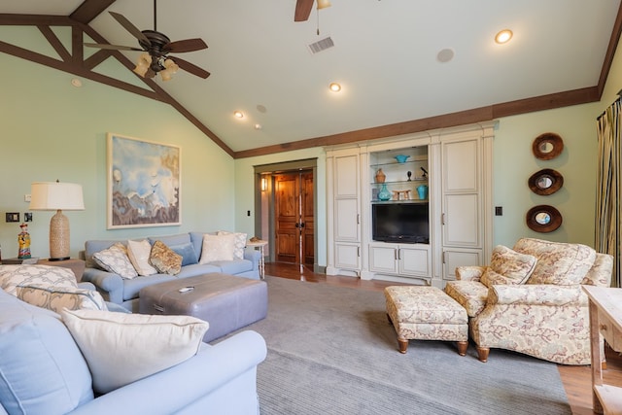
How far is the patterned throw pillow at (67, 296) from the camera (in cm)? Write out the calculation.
Endpoints: (17, 295), (105, 303)
Real size ~ 39.0 cm
Apparent size = sqrt((105 - 17)**2 + (303 - 295)**2) = 88 px
Focal length ~ 290 px
Distance from the camera = focal length * real size / apparent size = 290 * 39.0 / 88 = 128.5 cm
